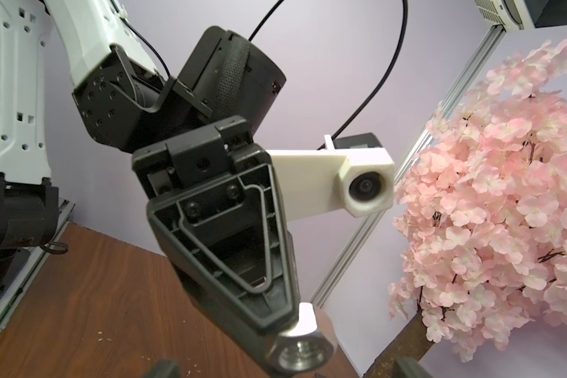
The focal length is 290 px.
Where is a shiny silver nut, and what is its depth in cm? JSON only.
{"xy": [302, 347], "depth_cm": 11.6}
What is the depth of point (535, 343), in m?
0.52
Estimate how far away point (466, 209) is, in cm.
43.7
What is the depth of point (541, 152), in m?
0.42
